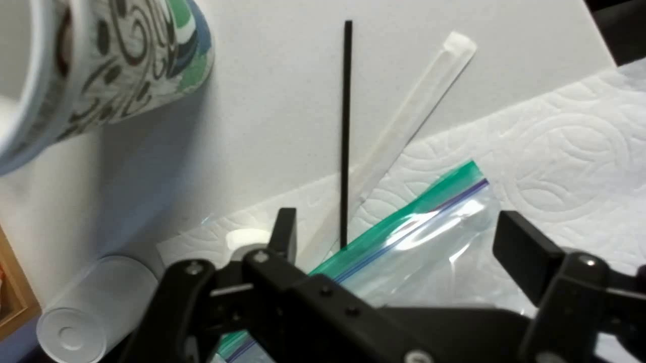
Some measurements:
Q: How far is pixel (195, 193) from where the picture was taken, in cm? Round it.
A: Somewhere near 22 cm.
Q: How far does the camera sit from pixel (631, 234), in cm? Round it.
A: Depth: 19 cm.
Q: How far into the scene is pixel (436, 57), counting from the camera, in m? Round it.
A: I'd say 0.18 m.
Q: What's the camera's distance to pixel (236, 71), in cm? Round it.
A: Around 19 cm.
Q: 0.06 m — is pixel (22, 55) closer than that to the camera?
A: No.
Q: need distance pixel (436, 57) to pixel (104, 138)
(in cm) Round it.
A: ~19 cm
